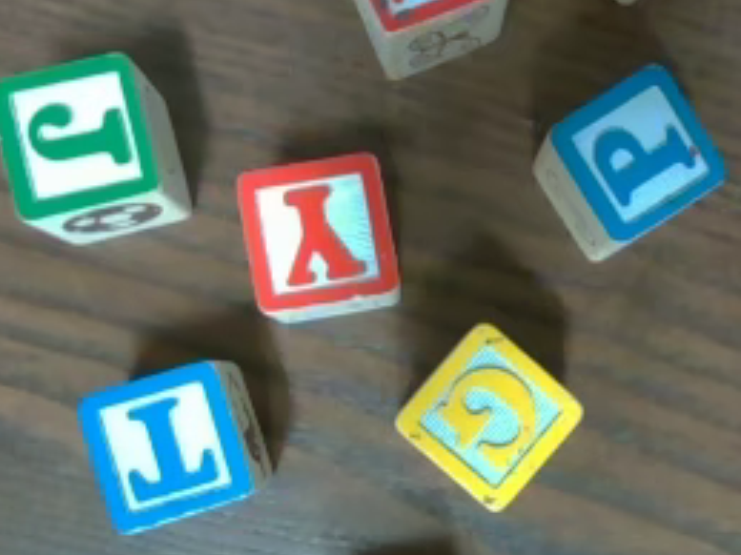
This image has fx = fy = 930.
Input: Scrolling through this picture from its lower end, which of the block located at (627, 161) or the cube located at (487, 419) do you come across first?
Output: the cube
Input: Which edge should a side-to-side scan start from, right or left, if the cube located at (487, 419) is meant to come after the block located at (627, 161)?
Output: right
